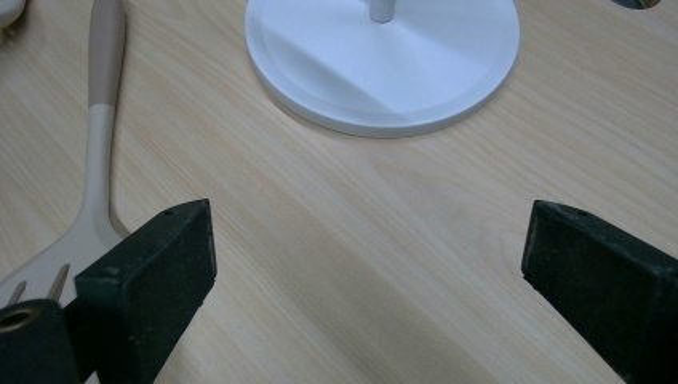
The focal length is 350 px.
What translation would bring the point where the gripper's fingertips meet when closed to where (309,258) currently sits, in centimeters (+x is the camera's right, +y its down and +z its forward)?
(-2.6, 3.3, 9.2)

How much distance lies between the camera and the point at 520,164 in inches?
8.96

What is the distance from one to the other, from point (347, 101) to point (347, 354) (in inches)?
6.14

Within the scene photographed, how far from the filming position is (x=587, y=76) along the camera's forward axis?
257mm

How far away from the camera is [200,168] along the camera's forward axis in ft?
0.745

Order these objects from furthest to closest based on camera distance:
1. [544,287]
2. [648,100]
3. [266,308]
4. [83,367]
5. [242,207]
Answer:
[648,100]
[242,207]
[266,308]
[544,287]
[83,367]

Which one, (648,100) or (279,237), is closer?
(279,237)

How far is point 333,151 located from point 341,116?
0.024 metres

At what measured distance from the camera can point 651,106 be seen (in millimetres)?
246

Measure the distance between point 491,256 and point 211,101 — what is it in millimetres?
213

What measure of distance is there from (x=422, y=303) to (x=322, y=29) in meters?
0.205

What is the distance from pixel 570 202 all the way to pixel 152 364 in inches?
9.33

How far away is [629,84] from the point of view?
0.254 m

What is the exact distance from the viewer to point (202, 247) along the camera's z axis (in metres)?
0.089

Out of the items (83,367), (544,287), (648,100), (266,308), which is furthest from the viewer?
(648,100)

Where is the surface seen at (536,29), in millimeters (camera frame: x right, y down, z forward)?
(158, -129, 275)

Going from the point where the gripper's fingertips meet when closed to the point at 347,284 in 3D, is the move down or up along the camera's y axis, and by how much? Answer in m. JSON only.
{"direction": "down", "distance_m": 0.046}

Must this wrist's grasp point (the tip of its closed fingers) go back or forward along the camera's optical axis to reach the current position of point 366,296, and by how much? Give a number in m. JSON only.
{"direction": "forward", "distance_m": 0.083}

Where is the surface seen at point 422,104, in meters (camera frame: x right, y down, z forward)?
(0.057, -0.058, 0.233)

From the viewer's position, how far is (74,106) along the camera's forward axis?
0.248 m

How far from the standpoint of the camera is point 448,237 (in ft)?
0.684

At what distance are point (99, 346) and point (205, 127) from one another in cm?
19.8

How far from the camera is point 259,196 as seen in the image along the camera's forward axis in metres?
0.220

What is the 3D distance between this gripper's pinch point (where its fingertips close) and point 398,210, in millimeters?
107

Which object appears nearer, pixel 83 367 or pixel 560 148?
pixel 83 367

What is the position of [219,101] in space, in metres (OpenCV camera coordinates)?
(-0.085, -0.064, 0.248)

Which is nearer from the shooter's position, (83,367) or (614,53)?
(83,367)
